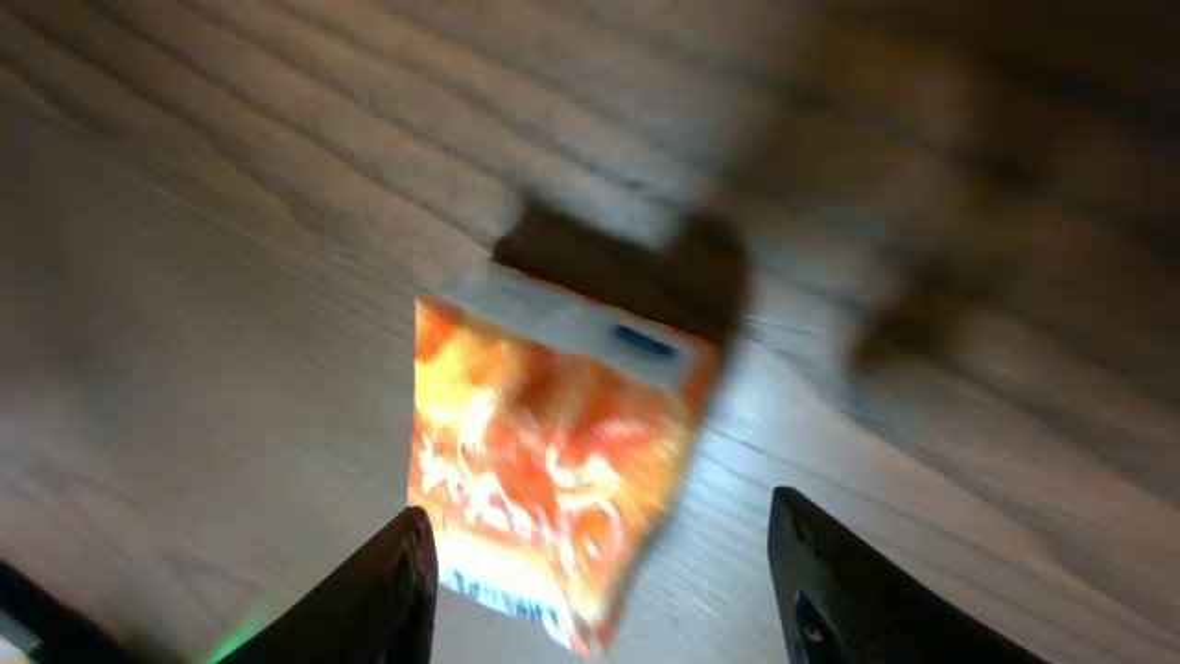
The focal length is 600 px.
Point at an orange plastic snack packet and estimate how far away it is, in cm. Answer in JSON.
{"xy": [563, 386], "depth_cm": 10.2}
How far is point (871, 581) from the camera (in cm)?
6.4
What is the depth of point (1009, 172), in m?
0.083
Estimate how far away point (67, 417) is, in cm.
25.7
